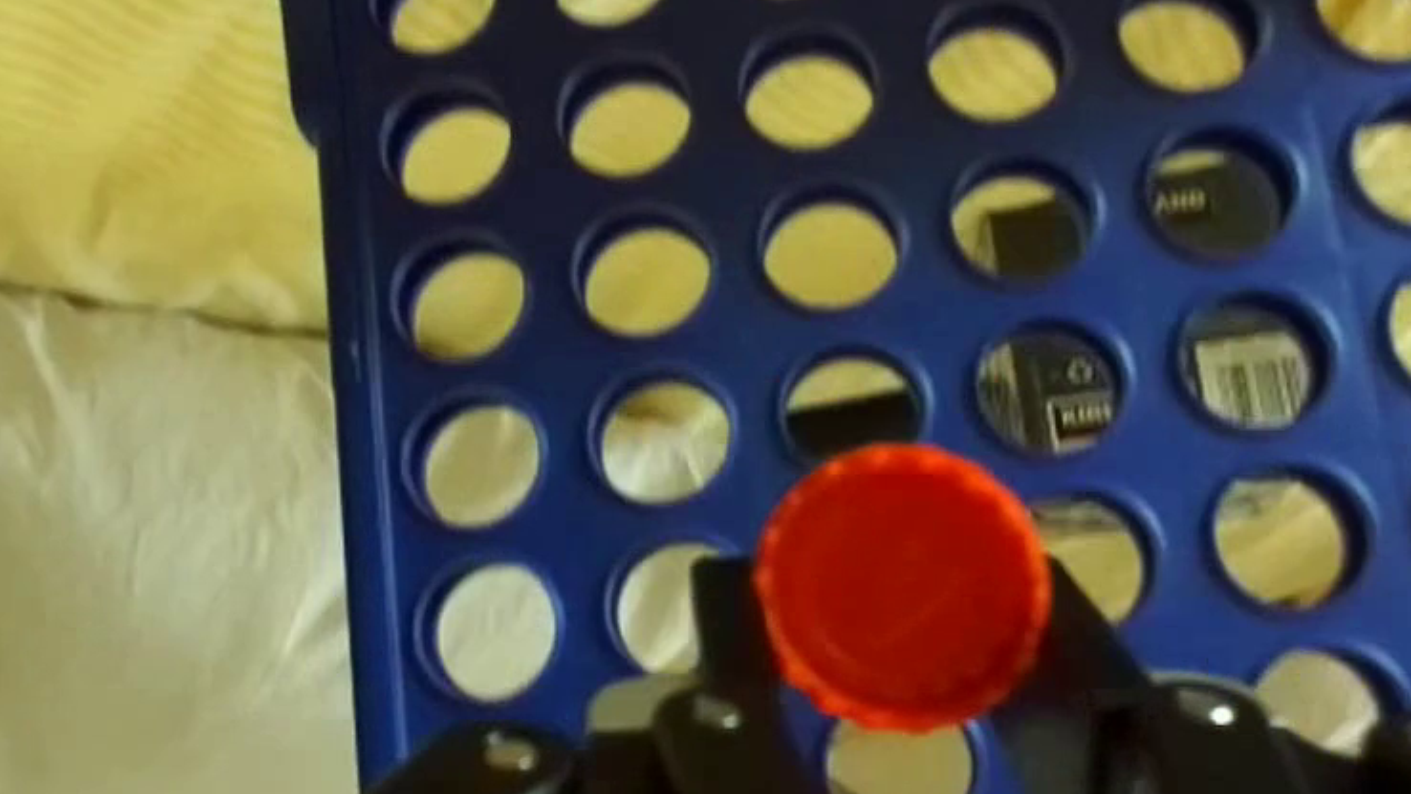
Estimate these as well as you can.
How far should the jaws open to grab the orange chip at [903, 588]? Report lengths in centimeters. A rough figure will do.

Around 3 cm across.

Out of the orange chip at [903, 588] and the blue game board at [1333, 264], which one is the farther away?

The blue game board.

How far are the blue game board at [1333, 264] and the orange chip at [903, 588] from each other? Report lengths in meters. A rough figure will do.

About 0.14 m apart.

